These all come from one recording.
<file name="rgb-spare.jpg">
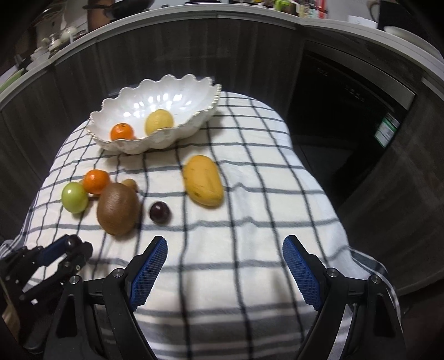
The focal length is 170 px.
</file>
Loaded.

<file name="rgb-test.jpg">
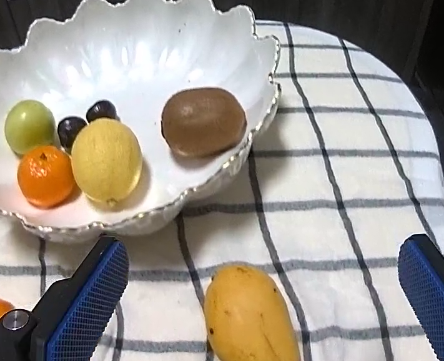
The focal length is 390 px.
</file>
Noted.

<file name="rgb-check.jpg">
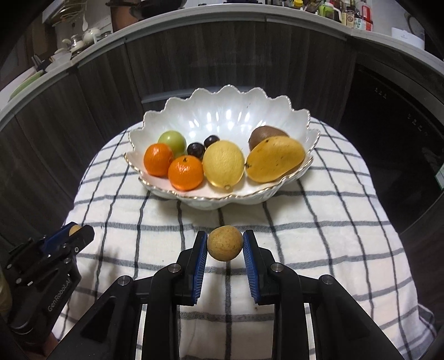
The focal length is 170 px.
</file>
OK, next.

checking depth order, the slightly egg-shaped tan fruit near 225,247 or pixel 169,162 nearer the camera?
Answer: The slightly egg-shaped tan fruit near 225,247
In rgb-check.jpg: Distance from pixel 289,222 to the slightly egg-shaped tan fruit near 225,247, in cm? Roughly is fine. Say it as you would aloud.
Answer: Twelve centimetres
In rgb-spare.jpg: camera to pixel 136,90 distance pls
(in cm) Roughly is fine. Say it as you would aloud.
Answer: Thirty-five centimetres
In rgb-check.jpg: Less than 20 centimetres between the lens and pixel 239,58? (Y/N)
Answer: N
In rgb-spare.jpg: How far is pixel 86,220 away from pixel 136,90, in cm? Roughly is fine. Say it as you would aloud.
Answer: Thirty-four centimetres
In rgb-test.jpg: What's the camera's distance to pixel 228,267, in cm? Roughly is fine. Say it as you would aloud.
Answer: Twenty-three centimetres
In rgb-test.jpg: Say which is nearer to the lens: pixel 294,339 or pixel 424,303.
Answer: Pixel 424,303
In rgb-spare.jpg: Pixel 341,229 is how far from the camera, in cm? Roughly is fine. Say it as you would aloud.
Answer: Twenty centimetres
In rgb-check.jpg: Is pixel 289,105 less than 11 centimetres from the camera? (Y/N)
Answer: N
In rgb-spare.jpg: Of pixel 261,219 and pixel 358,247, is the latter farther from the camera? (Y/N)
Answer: Y
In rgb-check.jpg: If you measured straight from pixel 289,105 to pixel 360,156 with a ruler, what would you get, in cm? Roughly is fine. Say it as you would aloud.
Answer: Nineteen centimetres
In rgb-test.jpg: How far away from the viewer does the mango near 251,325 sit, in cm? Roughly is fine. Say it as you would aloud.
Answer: Twenty centimetres
